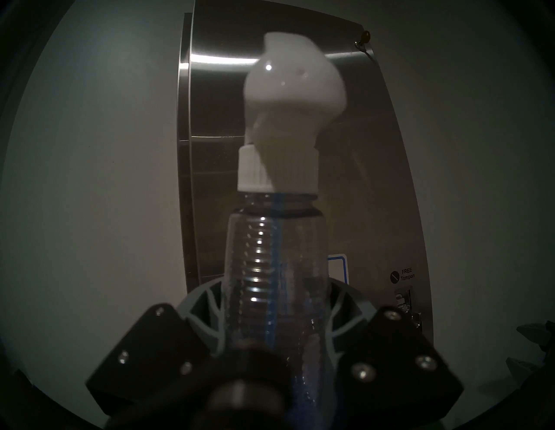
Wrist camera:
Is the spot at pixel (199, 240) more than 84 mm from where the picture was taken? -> Yes
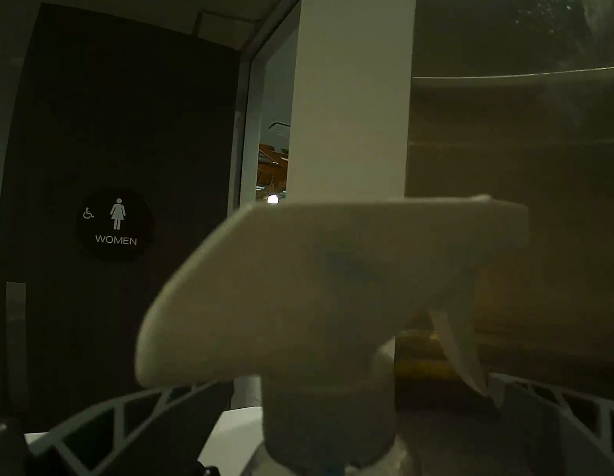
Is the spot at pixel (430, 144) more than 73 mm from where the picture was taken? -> Yes
